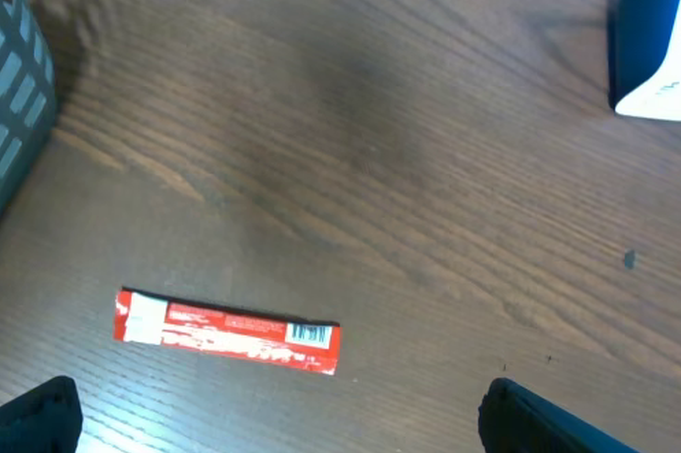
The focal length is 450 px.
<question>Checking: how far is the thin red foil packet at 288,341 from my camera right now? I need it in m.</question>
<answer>0.319m</answer>
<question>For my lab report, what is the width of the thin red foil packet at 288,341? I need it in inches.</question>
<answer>1.3in</answer>
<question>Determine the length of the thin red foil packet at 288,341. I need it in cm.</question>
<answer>16.0cm</answer>
